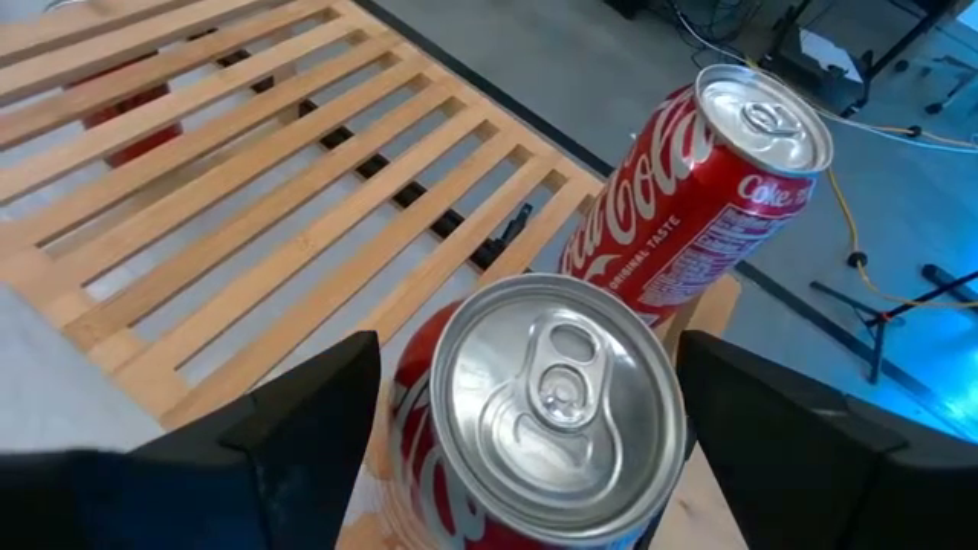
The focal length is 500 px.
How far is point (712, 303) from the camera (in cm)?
29.0
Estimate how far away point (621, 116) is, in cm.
207.4
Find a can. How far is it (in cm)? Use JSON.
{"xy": [711, 184], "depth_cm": 16.8}
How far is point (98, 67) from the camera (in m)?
0.260
